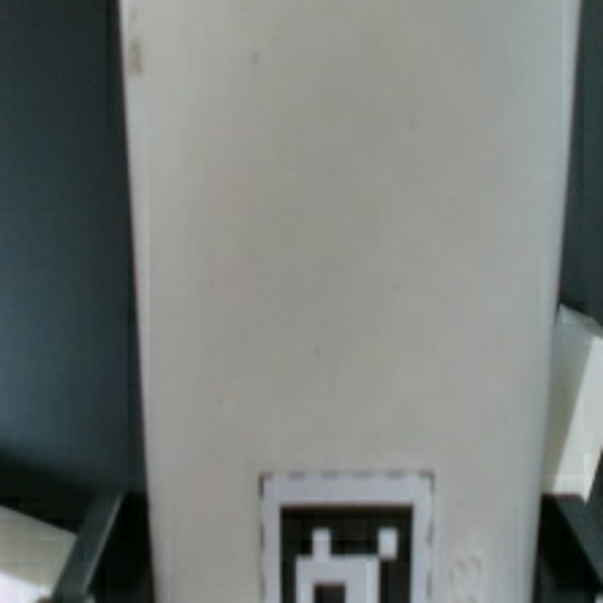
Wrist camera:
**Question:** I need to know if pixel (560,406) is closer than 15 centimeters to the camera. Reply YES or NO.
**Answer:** NO

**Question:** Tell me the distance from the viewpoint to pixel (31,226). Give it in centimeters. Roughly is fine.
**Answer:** 23

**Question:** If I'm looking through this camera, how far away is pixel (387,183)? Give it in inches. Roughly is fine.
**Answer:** 2

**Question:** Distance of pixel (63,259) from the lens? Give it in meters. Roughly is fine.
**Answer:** 0.24

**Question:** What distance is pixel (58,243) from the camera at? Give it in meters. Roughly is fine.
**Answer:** 0.23

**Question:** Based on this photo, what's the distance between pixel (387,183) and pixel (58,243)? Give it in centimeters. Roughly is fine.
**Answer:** 23

